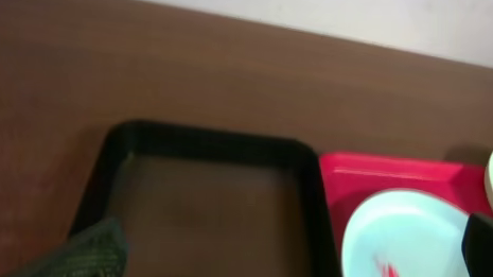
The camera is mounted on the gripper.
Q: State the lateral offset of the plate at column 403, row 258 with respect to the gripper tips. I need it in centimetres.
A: 10.0 centimetres to the right.
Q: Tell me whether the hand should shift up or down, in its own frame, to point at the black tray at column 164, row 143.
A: Down.
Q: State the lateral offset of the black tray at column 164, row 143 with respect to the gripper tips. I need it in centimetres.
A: 12.3 centimetres to the left.
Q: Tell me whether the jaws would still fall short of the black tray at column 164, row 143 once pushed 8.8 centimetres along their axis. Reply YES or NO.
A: YES.
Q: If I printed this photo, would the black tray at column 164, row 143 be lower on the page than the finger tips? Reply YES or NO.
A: NO.
